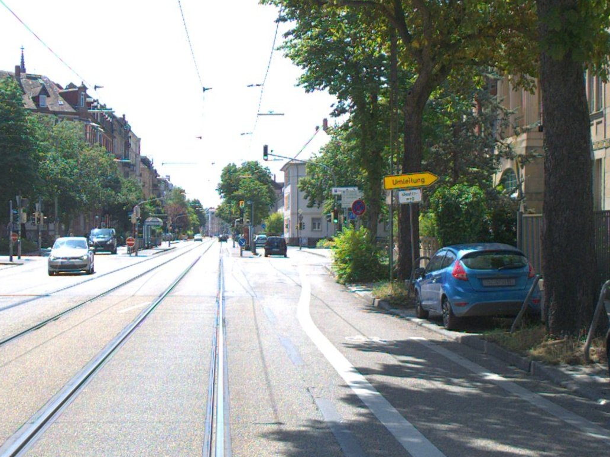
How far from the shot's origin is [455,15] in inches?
858

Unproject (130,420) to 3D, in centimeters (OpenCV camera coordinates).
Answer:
(-140, 148, 761)

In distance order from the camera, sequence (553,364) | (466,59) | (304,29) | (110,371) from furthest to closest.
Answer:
1. (304,29)
2. (466,59)
3. (553,364)
4. (110,371)

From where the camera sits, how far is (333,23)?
2740 centimetres

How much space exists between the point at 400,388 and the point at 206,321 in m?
7.25

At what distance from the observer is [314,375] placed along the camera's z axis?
34.1 ft

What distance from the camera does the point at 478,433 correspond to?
7799 mm

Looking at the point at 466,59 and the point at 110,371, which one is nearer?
the point at 110,371

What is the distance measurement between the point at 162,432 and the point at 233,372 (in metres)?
3.31

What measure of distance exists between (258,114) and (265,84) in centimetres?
3151

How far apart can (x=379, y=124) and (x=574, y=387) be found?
2217 centimetres

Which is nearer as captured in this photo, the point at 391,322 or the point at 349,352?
the point at 349,352

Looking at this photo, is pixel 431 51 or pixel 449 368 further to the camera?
pixel 431 51

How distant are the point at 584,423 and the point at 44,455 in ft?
15.5

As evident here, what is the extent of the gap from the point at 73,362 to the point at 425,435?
501cm

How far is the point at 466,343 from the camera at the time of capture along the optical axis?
15.1 meters

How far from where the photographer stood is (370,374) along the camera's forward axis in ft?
35.6

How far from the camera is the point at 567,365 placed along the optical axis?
11.7 m

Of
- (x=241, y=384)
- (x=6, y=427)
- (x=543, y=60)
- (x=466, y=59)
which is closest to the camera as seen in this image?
(x=6, y=427)

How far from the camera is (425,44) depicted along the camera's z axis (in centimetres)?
2346

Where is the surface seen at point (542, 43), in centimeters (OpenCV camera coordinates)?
(314, -235, 1300)

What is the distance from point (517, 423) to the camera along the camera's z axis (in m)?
8.31

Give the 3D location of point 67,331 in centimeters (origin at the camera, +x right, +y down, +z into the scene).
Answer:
(-369, 153, 1460)
